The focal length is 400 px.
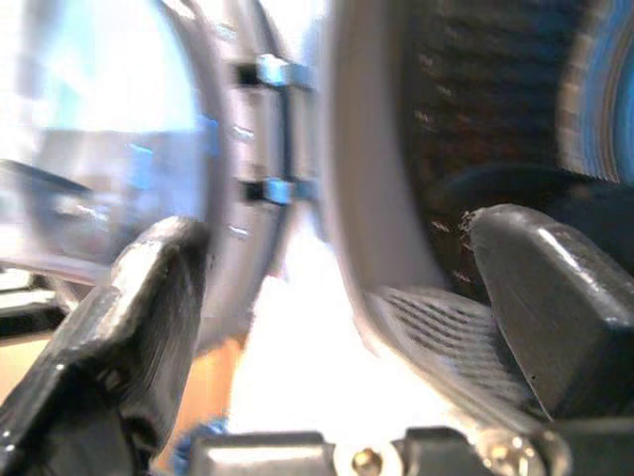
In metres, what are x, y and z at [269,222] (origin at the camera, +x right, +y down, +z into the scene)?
(-0.035, -0.008, 0.294)

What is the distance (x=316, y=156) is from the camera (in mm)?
287

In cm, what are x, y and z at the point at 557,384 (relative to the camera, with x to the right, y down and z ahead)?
(4.3, 2.7, 7.2)

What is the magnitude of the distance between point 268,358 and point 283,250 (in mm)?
89

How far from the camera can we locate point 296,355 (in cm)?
29.8

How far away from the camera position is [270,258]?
297mm

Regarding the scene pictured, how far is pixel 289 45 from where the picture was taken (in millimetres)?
289

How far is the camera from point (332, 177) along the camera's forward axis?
0.28 metres

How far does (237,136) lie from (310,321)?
0.479 ft

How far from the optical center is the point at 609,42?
51.0cm

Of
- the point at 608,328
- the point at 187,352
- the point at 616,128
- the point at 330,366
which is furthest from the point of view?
the point at 616,128

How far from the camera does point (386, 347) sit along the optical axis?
0.842 ft

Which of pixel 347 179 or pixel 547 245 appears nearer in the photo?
pixel 547 245

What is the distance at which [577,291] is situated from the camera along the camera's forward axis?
6.4 cm

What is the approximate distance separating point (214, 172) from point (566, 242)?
264mm

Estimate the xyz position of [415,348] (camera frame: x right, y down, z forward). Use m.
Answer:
(0.062, 0.073, 0.256)

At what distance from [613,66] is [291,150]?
1.621 ft

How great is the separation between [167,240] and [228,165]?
0.23 meters

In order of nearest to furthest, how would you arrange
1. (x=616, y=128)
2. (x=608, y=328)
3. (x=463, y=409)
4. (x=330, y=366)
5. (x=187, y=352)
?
1. (x=608, y=328)
2. (x=187, y=352)
3. (x=463, y=409)
4. (x=330, y=366)
5. (x=616, y=128)

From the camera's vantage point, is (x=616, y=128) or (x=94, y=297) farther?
(x=616, y=128)

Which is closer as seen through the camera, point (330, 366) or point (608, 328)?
point (608, 328)

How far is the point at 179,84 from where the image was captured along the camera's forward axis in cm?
29.7
